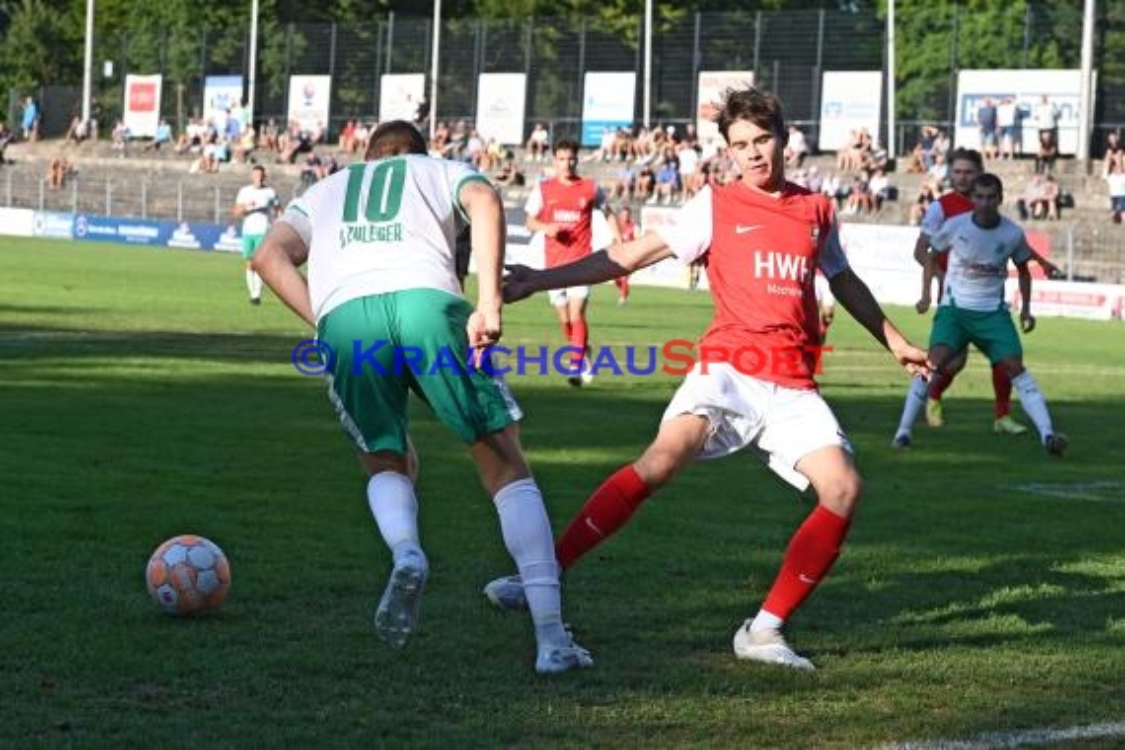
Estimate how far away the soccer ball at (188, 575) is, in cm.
771.1
